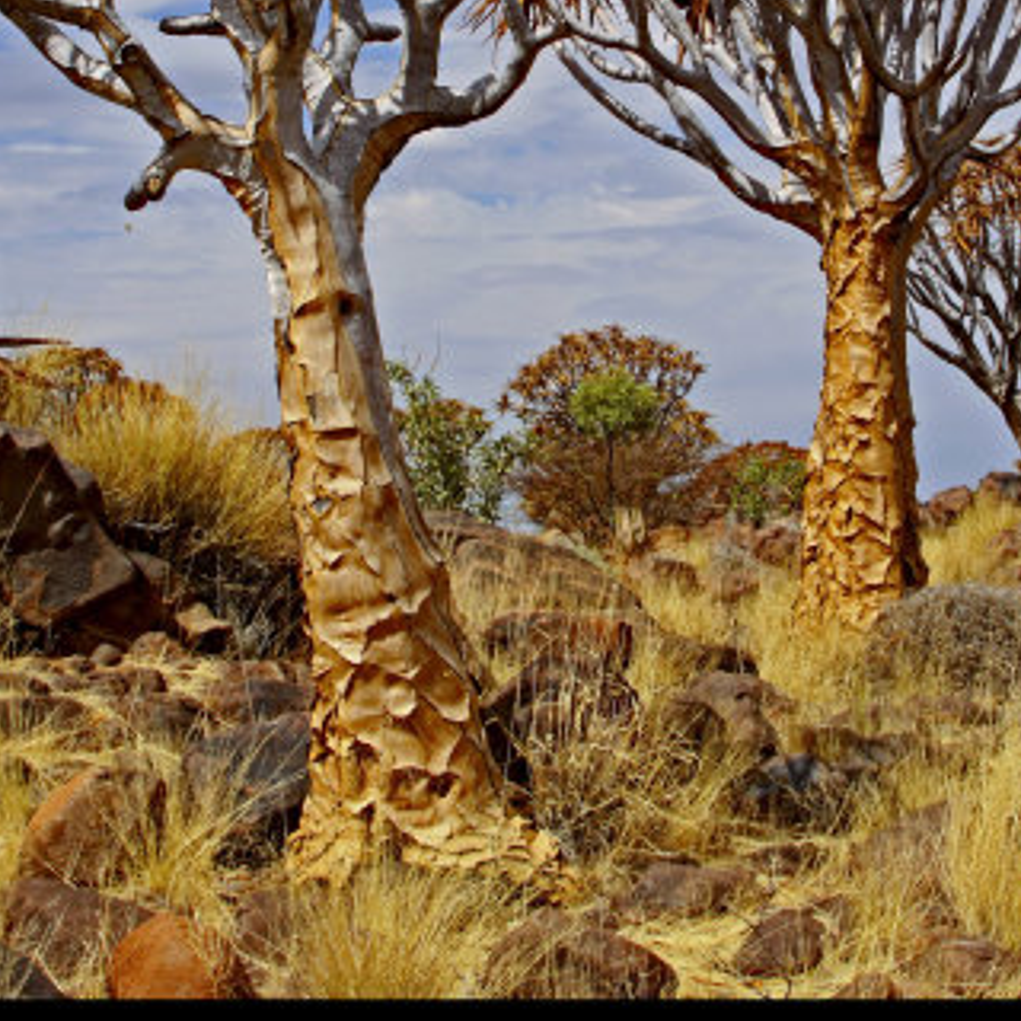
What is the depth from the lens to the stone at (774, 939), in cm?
600.0
